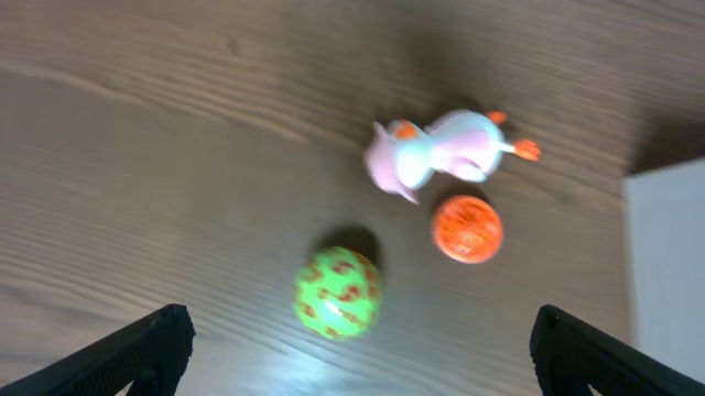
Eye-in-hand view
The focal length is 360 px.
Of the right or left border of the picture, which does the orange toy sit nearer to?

right

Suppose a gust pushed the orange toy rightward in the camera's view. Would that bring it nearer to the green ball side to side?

no

